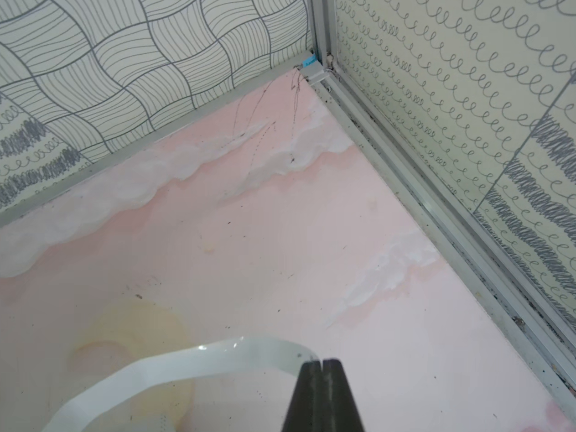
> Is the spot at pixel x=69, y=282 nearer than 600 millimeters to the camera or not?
yep
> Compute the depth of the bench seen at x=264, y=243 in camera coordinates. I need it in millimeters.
approximately 365 millimeters
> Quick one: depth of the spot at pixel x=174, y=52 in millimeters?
approximately 413 millimeters
